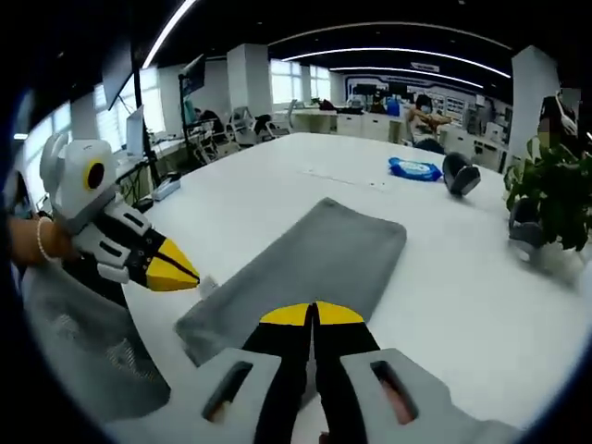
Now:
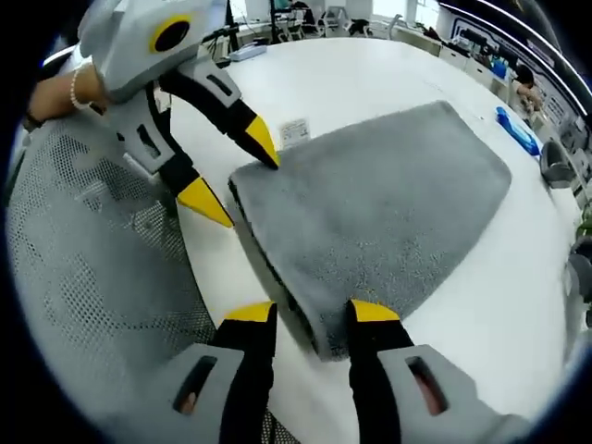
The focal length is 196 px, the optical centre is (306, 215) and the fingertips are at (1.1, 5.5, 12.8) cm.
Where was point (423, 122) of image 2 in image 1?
[312, 227]
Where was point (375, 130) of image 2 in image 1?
[272, 257]
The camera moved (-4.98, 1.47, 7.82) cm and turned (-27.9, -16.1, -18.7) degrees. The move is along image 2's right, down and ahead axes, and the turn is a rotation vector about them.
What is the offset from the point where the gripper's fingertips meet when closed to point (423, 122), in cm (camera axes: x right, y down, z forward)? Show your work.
Match in image 1: (312, 227)
Lens distortion: too large to triangulate
Depth by eye ≈ 21.3 cm
Right of the camera ≈ 16.1 cm
Down from the camera ≈ -12.9 cm
Offset = (right, down, depth) − fingertips = (16.1, -12.9, 21.3) − (1.1, 5.5, 12.8) = (15.0, -18.4, 8.5) cm
Between the fingers? no
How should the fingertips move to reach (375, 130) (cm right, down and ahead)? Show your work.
Match in image 1: (272, 257)
Lens distortion: too large to triangulate
Depth by eye ≈ 20.0 cm
Right of the camera ≈ 7.8 cm
Down from the camera ≈ -9.7 cm
Offset = (right, down, depth) − fingertips = (7.8, -9.7, 20.0) − (1.1, 5.5, 12.8) = (6.7, -15.2, 7.2) cm
Between the fingers? no
